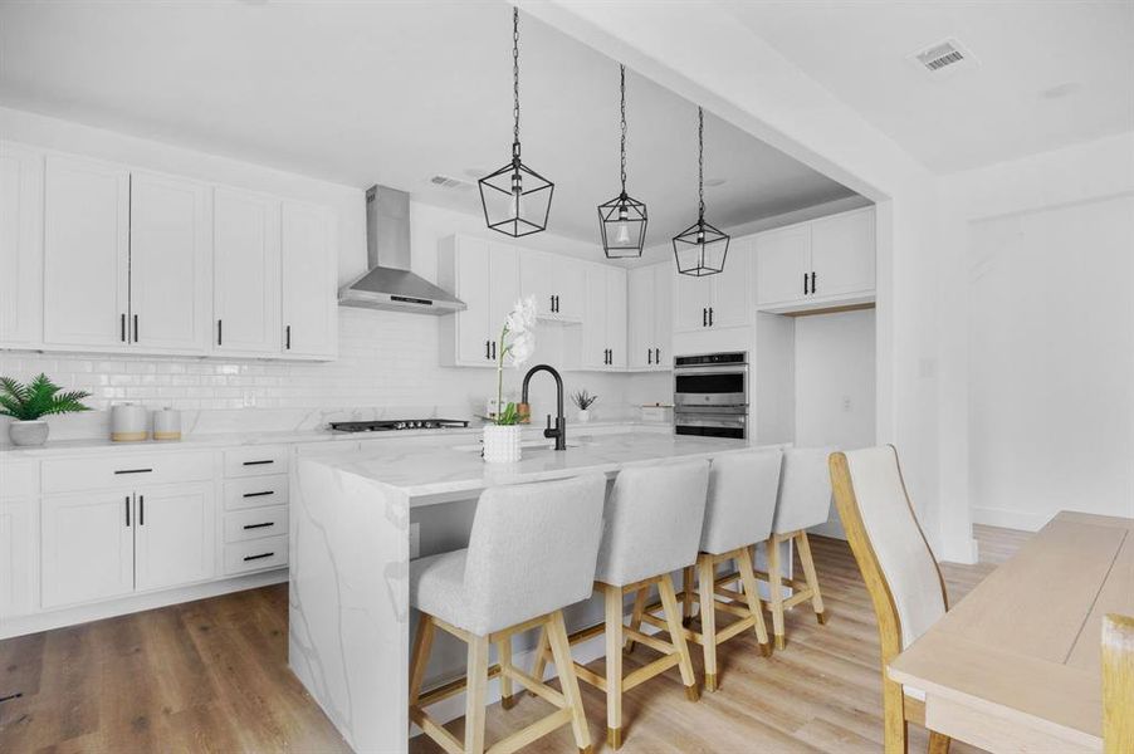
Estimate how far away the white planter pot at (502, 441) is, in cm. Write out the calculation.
Edges: (501, 424), (501, 464)
Actual size ≈ 15.4 cm
Size in the image = 464 - 424 = 40 px
Focal length ≈ 600 px
Depth = focal length · actual size / size in the image = 600 · 15.4 / 40 = 231.0 cm
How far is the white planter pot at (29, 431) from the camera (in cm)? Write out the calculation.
Edges: (8, 434), (49, 432)
Actual size ≈ 21.0 cm
Size in the image = √((49 - 8)² + (434 - 432)²) = 41 px
Depth = focal length · actual size / size in the image = 600 · 21.0 / 41 = 307.3 cm
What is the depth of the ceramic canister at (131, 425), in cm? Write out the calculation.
Edges: (109, 422), (148, 422)
Actual size ≈ 22.4 cm
Size in the image = 148 - 109 = 39 px
Depth = focal length · actual size / size in the image = 600 · 22.4 / 39 = 344.6 cm
